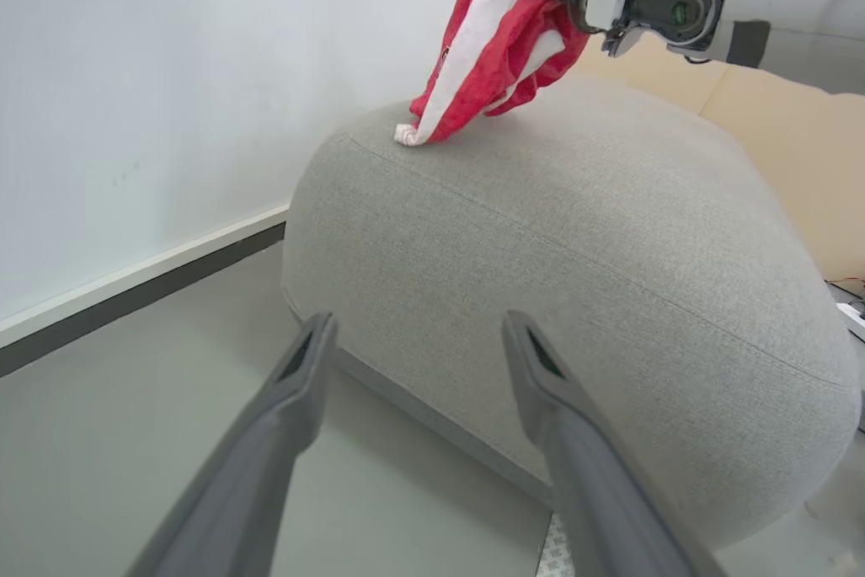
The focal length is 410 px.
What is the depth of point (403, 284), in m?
0.386
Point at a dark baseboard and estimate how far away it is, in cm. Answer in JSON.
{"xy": [88, 321], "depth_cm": 51.0}
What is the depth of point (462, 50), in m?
0.324
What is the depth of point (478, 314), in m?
0.360
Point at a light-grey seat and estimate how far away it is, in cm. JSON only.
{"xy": [586, 248], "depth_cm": 33.5}
